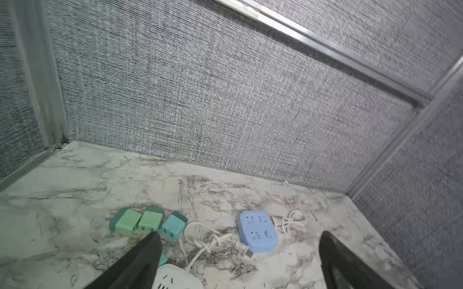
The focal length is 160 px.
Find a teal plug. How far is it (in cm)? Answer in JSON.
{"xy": [174, 225], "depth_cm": 35.8}
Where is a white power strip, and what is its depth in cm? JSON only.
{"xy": [172, 277], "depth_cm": 27.9}
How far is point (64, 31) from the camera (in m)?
0.388
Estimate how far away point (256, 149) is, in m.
0.626
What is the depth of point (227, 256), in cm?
36.5
